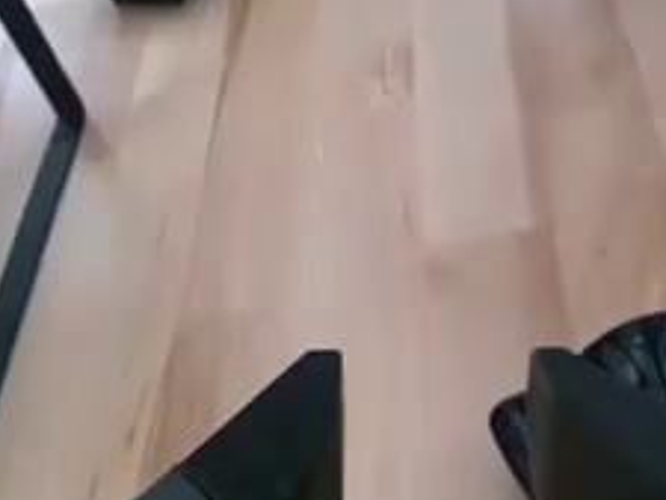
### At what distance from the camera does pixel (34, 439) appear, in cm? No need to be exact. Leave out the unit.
34

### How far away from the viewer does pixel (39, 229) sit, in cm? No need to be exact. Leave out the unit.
41

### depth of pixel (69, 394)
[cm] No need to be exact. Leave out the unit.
35

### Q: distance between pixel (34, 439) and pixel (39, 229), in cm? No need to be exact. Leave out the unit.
11

